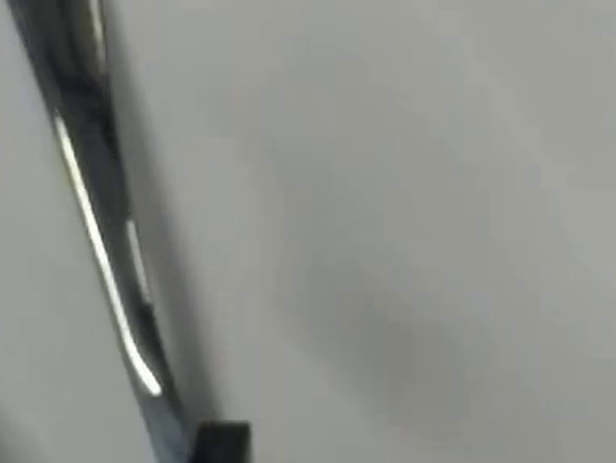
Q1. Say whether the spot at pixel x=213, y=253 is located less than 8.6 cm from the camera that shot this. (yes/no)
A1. no

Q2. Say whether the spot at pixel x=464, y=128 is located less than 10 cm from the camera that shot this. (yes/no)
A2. no

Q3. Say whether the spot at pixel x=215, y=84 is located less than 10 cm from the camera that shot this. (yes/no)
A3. no

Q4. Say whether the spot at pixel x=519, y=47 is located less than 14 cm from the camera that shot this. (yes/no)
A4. no

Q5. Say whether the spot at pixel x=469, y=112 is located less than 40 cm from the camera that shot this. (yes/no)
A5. yes

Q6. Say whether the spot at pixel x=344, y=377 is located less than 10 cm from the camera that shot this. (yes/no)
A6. no

